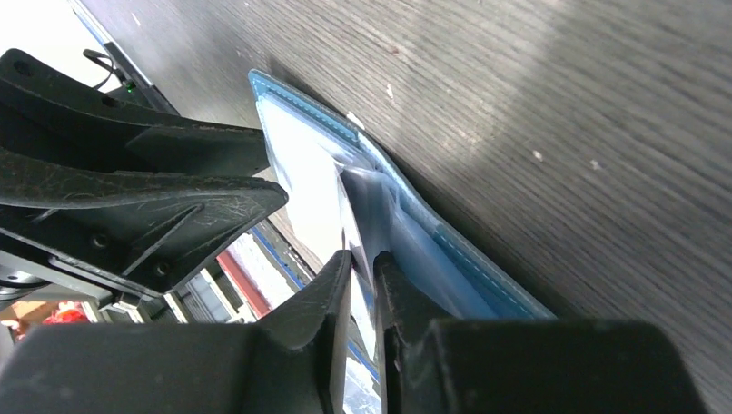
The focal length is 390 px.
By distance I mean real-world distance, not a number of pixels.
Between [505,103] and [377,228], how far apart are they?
6.5cm

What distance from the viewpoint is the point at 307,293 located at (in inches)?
3.86

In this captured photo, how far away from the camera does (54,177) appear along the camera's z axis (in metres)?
0.144

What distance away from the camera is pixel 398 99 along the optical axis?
10.7 centimetres

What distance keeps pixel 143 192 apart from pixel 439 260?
116mm

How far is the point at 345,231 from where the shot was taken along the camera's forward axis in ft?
0.484

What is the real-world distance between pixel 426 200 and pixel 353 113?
0.037 meters

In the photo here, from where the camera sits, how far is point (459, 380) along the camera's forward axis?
0.031 meters

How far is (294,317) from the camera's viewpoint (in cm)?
8.2

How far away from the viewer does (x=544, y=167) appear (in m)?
0.081

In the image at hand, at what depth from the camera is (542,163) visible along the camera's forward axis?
81 millimetres

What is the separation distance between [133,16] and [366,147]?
0.976 ft

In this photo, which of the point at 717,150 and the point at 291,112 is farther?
the point at 291,112

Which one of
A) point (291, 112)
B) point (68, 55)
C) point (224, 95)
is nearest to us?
point (291, 112)

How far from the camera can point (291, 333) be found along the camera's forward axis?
2.81 inches

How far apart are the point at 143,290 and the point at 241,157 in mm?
76

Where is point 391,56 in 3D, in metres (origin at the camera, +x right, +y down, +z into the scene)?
(0.007, -0.038, 0.099)

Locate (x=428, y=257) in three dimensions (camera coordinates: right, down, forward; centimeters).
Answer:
(1.9, 1.5, 11.9)

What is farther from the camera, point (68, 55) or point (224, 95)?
point (68, 55)

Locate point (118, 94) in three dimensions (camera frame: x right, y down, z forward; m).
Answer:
(-0.281, -0.128, 0.446)

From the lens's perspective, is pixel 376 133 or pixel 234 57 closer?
pixel 376 133

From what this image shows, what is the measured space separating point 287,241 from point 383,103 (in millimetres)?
232

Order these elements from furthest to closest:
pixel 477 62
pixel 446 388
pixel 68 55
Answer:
pixel 68 55, pixel 477 62, pixel 446 388
